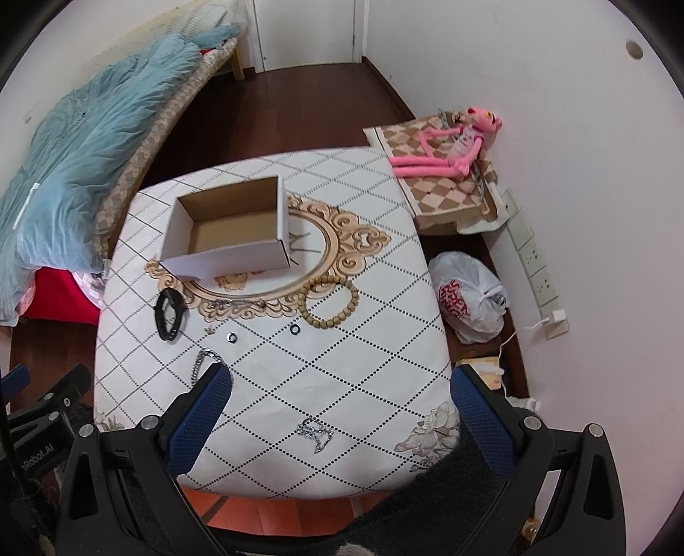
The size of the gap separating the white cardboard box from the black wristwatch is 1.8 centimetres.
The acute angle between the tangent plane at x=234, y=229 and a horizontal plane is 1 deg.
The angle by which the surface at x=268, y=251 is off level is 89 deg.
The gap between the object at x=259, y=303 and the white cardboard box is 3.3 centimetres.
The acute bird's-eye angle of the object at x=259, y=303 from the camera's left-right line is 2 deg.
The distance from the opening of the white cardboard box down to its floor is 7.1 centimetres.
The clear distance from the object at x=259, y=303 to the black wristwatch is 3.5 centimetres.
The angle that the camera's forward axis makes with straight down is 26 deg.
